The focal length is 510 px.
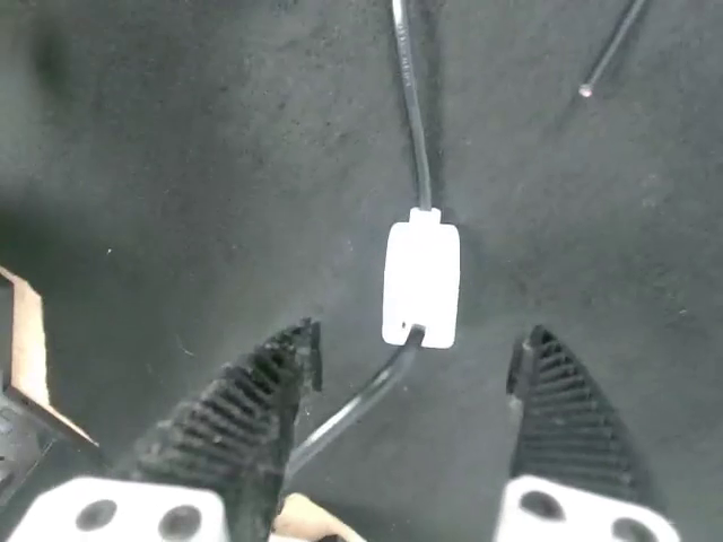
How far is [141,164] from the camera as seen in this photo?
206 mm

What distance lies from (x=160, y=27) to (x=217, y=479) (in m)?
0.164

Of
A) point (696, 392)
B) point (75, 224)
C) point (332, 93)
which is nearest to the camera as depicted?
point (332, 93)

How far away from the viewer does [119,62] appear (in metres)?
0.190

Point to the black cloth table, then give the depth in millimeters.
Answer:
[171, 136], 201 millimeters

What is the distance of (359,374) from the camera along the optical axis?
245mm

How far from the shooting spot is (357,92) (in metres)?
0.193

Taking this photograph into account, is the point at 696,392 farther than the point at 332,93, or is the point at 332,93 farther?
the point at 696,392

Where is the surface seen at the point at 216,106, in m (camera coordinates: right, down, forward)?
(-0.053, -0.059, 0.196)

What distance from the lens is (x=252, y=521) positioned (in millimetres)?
87

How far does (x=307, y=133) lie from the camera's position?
200 millimetres

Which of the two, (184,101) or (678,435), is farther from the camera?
(678,435)

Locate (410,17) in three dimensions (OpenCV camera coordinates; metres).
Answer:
(0.020, -0.087, 0.182)

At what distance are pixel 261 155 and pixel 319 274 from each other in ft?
0.185

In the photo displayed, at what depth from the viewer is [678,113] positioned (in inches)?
7.66

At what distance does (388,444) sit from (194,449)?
0.627 feet

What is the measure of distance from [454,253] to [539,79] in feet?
0.237

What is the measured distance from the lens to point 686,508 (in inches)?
10.82

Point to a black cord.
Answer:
[415, 124]
